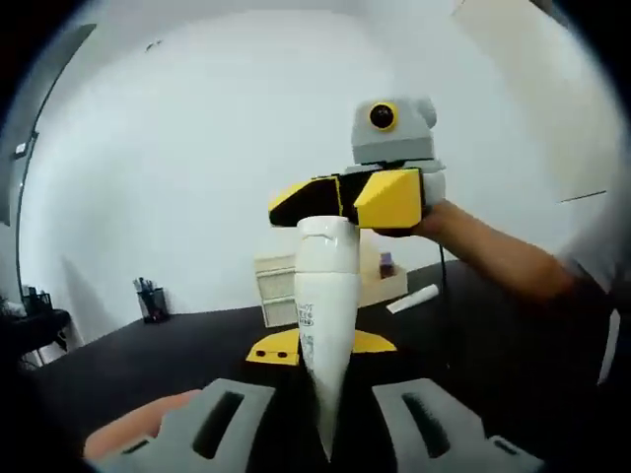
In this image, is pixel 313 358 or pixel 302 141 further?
pixel 302 141

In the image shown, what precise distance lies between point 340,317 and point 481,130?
762 mm

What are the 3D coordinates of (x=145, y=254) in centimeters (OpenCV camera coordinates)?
(-60.1, 6.1, 53.2)

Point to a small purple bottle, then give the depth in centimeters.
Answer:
(386,260), 49.6 centimeters

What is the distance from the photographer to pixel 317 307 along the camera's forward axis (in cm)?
7.4

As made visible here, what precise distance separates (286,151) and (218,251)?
0.39m

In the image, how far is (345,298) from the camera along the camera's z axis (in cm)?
7.5

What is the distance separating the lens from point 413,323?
1.000ft

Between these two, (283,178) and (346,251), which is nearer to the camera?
(346,251)

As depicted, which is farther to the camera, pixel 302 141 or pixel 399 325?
pixel 302 141

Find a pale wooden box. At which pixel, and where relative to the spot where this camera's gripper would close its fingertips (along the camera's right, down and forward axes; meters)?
(386, 284), offset (0.161, 0.061, 0.341)

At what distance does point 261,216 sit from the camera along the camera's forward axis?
62.5cm

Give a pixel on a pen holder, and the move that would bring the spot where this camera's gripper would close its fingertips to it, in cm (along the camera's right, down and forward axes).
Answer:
(148,298), offset (-51.5, 13.4, 32.8)

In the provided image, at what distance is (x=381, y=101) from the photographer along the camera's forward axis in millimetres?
151

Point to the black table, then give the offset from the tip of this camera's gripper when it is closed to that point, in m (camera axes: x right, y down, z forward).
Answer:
[177,355], offset (-0.248, 0.158, 0.136)

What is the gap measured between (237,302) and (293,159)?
49.5 cm

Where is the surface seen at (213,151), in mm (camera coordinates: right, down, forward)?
(-362, -292, 602)

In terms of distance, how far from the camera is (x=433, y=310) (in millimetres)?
333

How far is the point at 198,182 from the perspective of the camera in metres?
0.59

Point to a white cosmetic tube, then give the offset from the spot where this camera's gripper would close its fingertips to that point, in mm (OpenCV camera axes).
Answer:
(323, 296), offset (4, -29, -50)

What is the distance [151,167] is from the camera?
0.55 meters

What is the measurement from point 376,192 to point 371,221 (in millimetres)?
11
